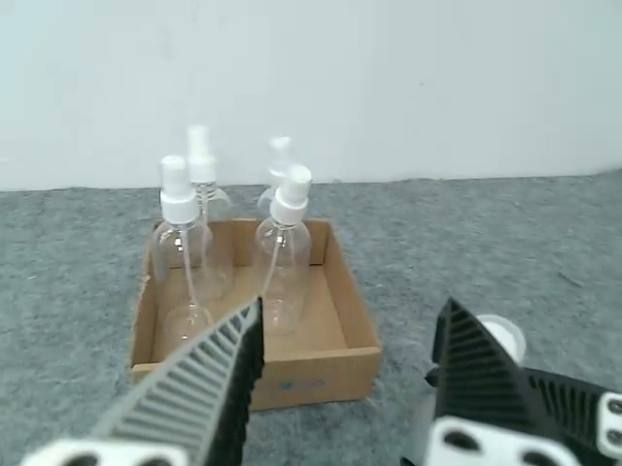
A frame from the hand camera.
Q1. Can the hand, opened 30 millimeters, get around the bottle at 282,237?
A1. no

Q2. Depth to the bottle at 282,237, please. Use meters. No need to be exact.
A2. Depth: 0.31 meters.

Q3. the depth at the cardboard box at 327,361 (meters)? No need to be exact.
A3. Roughly 0.28 meters from the viewpoint.

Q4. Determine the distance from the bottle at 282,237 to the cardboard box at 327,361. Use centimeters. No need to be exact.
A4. Best guess: 9 centimeters.

